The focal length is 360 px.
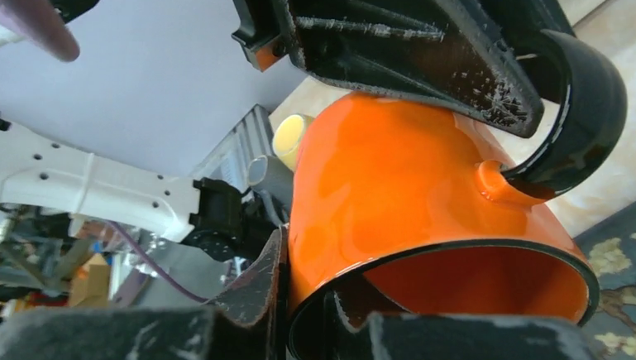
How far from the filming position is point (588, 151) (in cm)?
7.6

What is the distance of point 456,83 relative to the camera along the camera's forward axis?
4.08 inches

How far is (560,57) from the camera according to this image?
0.07 m

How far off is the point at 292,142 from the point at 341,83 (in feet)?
0.96

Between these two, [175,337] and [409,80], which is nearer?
[175,337]

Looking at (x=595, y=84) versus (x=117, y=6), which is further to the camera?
(x=117, y=6)

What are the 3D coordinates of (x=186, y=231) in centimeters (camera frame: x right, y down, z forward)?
(-15.1, 5.9, 40.8)

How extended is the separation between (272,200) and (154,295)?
1.321 ft

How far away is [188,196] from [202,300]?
256mm

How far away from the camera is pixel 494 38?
0.09m

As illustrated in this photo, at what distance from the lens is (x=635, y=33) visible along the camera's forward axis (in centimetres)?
31.4

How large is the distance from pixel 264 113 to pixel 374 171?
2.053ft

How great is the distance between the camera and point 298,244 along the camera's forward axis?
106 mm

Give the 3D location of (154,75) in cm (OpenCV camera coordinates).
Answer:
(-28.6, -18.2, 62.5)

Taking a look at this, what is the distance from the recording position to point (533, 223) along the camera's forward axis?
0.09 meters

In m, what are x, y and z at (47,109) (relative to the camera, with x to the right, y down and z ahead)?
(-0.466, -0.121, 0.613)

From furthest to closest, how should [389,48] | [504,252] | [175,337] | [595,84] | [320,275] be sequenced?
[504,252]
[389,48]
[320,275]
[595,84]
[175,337]

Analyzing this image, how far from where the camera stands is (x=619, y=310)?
9.79 inches

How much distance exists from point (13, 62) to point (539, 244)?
0.72 metres

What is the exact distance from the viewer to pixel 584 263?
0.09 m

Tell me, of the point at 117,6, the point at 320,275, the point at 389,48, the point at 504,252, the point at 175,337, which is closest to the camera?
the point at 175,337
